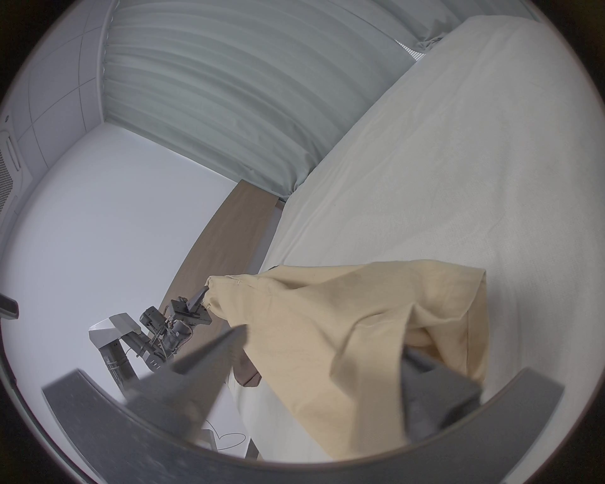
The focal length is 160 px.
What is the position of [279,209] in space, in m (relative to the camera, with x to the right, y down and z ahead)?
(-0.211, -0.304, 1.474)

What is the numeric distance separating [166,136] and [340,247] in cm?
177.4

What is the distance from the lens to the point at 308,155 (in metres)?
1.10

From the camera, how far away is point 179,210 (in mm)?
1070

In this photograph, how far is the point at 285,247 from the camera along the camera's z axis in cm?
78.2

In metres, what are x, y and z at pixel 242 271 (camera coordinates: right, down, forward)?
(-0.404, 0.195, 1.066)

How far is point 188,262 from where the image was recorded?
0.92m

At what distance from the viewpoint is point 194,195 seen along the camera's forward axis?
1175mm

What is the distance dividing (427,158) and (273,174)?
1.24 m

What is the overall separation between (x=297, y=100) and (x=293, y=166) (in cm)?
49.4

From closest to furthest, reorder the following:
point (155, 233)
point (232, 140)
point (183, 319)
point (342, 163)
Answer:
point (183, 319) → point (342, 163) → point (155, 233) → point (232, 140)

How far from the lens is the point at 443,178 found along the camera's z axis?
197 mm

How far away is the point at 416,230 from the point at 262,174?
136.0cm

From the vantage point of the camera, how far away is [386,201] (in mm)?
306

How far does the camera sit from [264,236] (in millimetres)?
1269

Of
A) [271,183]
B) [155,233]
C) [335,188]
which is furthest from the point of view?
[271,183]

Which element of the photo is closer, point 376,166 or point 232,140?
point 376,166

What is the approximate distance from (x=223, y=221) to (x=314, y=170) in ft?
2.54

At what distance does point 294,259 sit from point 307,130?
35.36 inches

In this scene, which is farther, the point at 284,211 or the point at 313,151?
the point at 284,211

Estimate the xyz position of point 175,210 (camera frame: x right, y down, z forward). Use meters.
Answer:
(-0.978, -0.250, 1.049)

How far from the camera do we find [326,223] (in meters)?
0.51

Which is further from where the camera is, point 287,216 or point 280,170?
point 280,170
